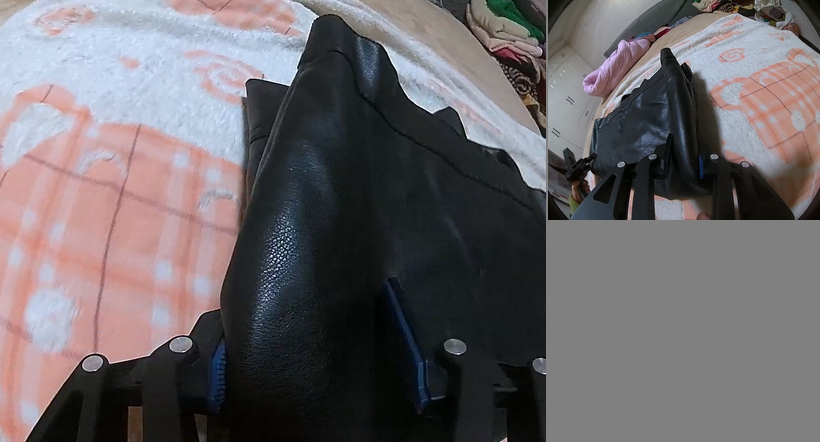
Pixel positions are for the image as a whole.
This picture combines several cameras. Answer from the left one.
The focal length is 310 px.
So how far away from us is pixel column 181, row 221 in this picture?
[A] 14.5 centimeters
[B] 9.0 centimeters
A
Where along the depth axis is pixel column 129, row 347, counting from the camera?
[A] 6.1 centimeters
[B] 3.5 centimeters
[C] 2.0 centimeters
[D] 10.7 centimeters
D
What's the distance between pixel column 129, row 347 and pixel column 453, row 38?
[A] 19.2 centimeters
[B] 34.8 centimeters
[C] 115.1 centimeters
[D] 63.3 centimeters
C
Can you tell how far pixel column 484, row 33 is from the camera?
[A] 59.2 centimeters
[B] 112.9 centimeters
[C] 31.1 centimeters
B
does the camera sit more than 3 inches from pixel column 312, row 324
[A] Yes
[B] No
A
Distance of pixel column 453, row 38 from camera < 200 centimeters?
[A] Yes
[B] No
A
